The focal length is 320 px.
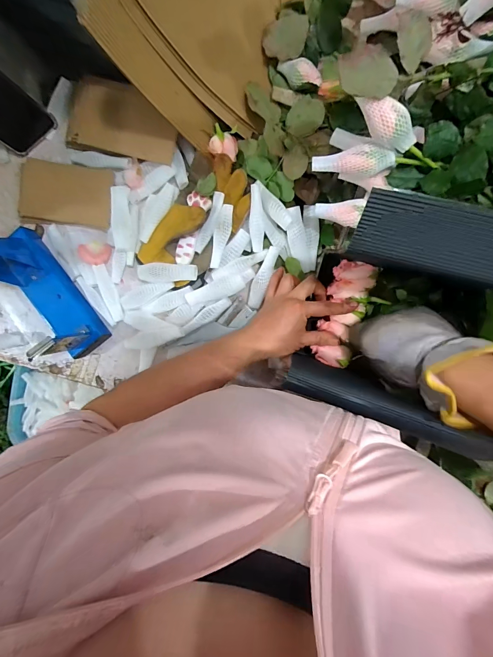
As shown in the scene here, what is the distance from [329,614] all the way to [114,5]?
1.584 feet

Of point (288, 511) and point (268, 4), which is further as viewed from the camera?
point (268, 4)

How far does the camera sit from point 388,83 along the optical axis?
30.8 cm

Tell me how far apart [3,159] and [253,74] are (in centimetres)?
40.9

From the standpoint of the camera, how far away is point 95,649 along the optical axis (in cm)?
12.8

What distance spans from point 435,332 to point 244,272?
0.25 m

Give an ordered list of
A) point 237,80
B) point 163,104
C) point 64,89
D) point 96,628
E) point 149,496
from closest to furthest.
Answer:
point 96,628
point 149,496
point 163,104
point 237,80
point 64,89

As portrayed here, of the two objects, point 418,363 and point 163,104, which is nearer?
point 418,363

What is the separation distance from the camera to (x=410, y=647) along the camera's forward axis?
0.14 m

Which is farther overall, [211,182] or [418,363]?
[211,182]

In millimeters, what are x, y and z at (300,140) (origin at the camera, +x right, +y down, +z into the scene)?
(72, -251, 431)

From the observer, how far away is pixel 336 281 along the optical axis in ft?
1.40

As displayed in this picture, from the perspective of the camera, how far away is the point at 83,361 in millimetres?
529

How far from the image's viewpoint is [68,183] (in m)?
0.50

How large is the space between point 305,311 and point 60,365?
1.343 ft

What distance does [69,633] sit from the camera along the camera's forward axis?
126 mm

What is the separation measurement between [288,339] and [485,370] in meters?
0.20

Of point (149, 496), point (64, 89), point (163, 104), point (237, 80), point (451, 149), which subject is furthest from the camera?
point (64, 89)

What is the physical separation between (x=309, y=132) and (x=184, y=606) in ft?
1.62

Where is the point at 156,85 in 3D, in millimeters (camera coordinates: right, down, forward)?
(-102, -277, 369)

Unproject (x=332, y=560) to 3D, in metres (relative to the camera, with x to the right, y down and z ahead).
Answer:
(0.043, 0.116, 0.161)

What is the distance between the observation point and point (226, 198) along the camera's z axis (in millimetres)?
457

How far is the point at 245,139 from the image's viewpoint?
462 mm
